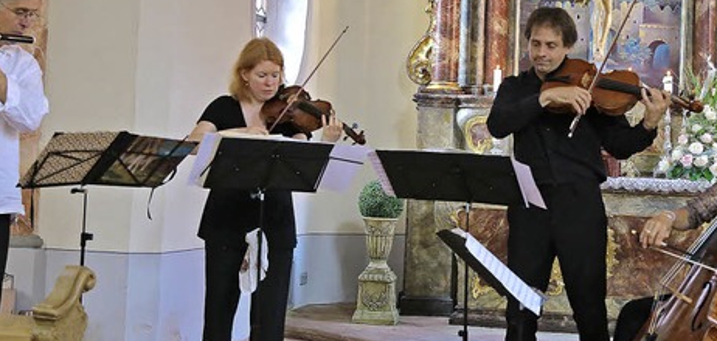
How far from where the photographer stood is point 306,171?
3.74m

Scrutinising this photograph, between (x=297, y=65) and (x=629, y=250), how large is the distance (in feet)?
9.30

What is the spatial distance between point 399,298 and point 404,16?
2374 millimetres

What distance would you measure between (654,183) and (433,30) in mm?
2171

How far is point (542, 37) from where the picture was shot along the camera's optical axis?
4.06m

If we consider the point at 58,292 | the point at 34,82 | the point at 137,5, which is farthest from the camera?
the point at 137,5

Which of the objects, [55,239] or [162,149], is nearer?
[162,149]

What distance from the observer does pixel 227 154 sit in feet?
11.9

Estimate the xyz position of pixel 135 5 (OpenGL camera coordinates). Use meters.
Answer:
(-1.17, 0.87, -5.68)

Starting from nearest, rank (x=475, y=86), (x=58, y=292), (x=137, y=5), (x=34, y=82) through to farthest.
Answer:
(x=58, y=292), (x=34, y=82), (x=137, y=5), (x=475, y=86)

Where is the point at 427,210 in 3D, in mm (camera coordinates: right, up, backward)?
(514, -294, -7990)

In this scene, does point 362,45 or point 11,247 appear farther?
point 362,45

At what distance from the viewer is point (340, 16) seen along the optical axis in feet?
28.9

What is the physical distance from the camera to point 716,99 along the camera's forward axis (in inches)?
302

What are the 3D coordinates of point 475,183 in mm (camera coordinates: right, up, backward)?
(399, -45, -3656)

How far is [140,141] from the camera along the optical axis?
3.64 metres

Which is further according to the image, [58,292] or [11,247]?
[11,247]

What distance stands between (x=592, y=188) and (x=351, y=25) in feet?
16.4

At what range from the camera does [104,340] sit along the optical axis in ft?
18.4

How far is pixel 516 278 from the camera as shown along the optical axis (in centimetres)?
347

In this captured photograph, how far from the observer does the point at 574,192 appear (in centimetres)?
407

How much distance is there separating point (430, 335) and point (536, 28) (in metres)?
3.25

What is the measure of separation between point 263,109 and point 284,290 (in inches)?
28.2
